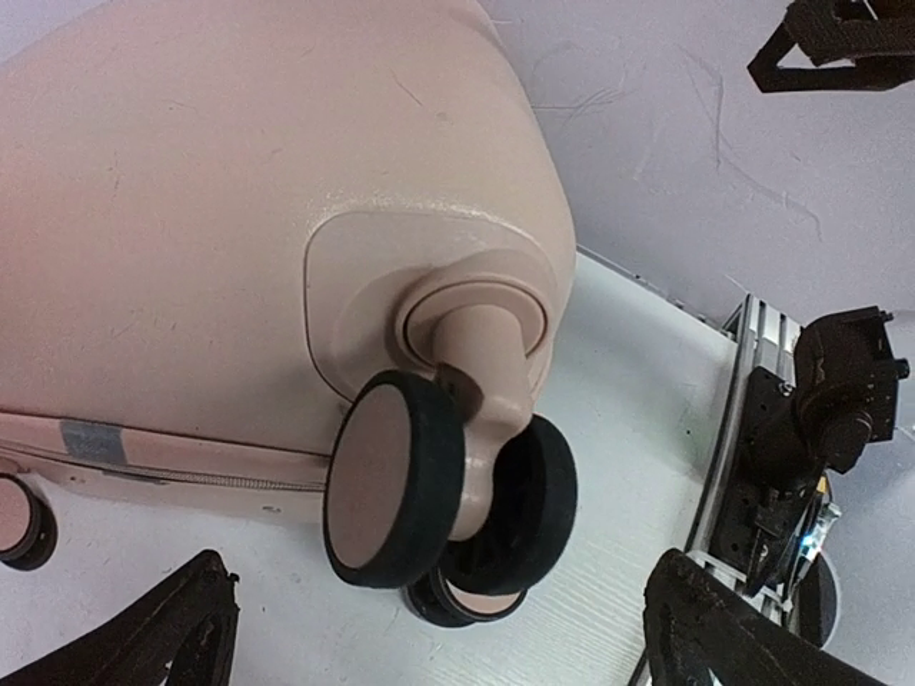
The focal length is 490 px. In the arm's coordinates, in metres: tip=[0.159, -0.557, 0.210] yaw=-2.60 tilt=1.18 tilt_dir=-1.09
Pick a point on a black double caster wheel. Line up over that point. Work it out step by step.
Black double caster wheel: pixel (431, 500)
Where the gripper would land: (391, 655)
Offset right in the picture ≈ -0.002 m
Offset up in the picture ≈ 0.020 m
Picture right, in the arm's axes = (cos(yaw), sin(yaw)) = (cos(-2.60), sin(-2.60)) = (-0.857, -0.516)
Picture up, in the arm's axes = (-sin(yaw), cos(yaw)) = (0.516, -0.857)
Move = offset right · picture right + offset up · picture up = -0.002 · (-0.857, -0.516) + 0.020 · (0.516, -0.857) = (0.012, -0.016) m
Goal = tip + move = (0.159, -0.557) + (0.012, -0.016) = (0.171, -0.573) m
Distance to move = √(0.012² + (-0.016)²) = 0.02000 m
Already lined up (within 0.02 m)? 0.02000 ≥ 0.02, so no
